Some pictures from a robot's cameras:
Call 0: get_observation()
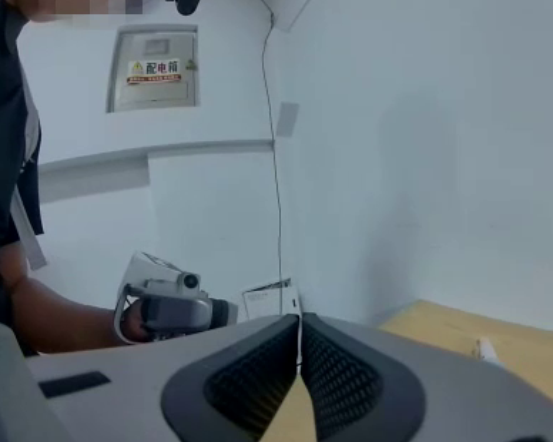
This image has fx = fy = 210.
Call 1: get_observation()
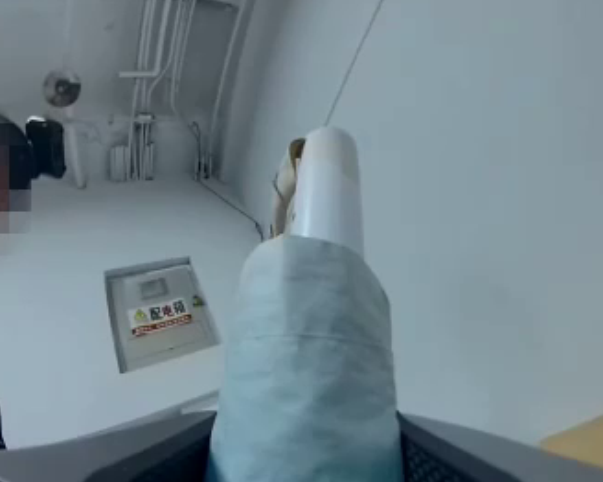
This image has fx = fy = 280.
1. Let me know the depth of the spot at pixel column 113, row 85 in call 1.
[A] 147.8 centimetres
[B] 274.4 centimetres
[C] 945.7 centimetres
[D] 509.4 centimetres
A
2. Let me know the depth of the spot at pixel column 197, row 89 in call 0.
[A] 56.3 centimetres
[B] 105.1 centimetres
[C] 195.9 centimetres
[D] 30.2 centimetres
B
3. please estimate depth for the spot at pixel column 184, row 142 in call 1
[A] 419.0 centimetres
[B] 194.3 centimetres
B
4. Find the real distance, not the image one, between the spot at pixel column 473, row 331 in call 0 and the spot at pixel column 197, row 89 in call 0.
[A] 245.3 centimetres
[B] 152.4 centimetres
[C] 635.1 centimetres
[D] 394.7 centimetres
B
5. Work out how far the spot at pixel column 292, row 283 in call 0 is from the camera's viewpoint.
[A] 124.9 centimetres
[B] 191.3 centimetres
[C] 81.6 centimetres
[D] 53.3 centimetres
A
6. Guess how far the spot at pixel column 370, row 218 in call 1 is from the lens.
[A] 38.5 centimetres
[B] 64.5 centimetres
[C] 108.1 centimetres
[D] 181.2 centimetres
C
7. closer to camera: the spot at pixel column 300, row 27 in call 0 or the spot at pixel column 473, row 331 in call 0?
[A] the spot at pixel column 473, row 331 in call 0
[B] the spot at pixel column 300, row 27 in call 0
A
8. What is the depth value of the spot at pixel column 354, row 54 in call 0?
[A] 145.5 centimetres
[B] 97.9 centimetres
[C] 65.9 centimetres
C
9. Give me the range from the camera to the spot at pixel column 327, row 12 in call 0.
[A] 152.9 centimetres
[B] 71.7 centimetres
B
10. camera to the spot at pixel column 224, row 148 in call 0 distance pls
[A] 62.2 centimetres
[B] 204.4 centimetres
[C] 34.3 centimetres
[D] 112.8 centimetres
D
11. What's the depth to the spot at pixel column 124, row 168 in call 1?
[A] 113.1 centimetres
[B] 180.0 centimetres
B
